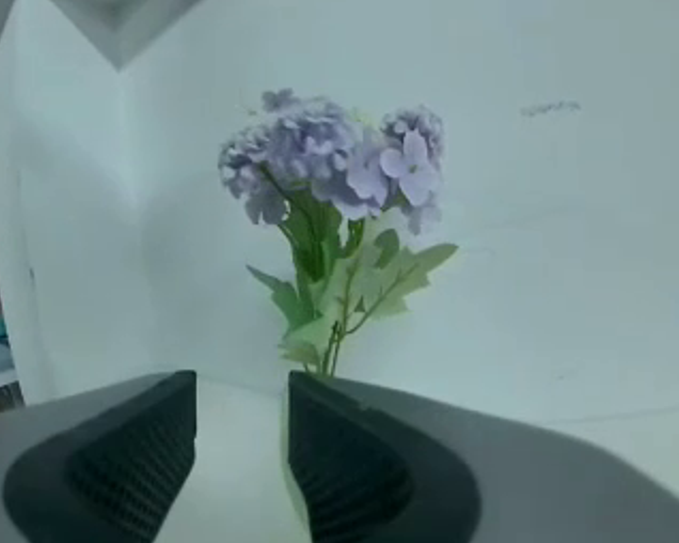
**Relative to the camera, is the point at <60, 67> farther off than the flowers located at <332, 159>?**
Yep.

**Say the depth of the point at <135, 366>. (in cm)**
46.2 centimetres.

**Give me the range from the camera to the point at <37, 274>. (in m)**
0.320 metres.

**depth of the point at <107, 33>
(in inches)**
15.2 inches.

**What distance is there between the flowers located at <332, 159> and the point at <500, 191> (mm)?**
189 millimetres.

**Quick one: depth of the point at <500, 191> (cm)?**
27.2 centimetres.

